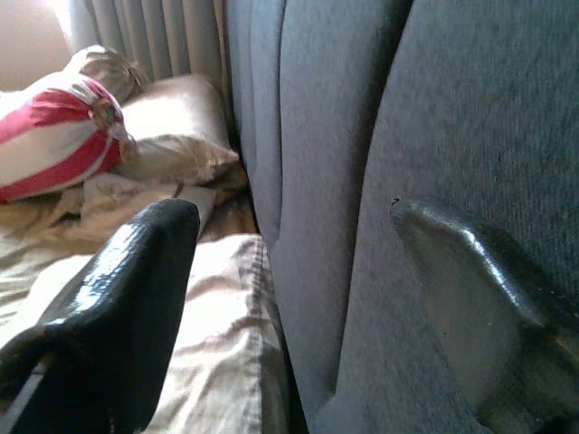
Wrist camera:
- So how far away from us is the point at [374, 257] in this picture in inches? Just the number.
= 7.6
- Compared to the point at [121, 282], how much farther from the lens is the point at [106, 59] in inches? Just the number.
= 37.0
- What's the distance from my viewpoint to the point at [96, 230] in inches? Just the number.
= 31.2
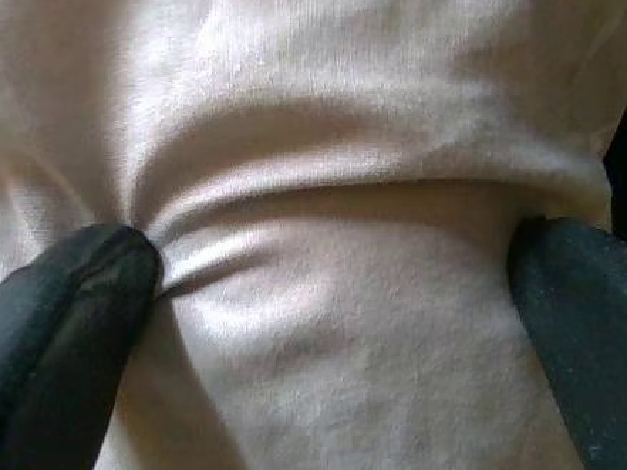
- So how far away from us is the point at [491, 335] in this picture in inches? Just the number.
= 3.7
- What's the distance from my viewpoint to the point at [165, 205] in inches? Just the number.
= 3.8
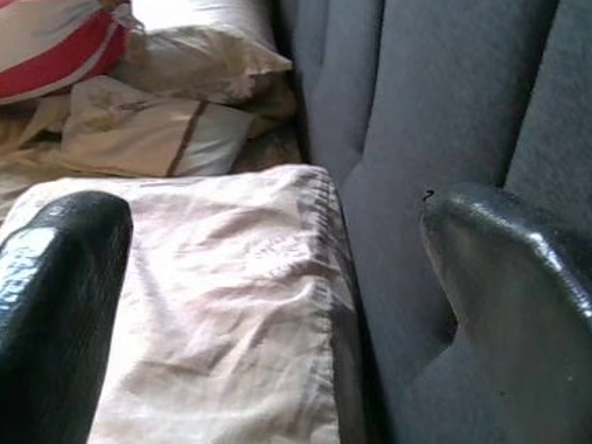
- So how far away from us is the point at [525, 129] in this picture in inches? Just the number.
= 9.7
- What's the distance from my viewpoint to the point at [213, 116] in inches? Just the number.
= 33.9
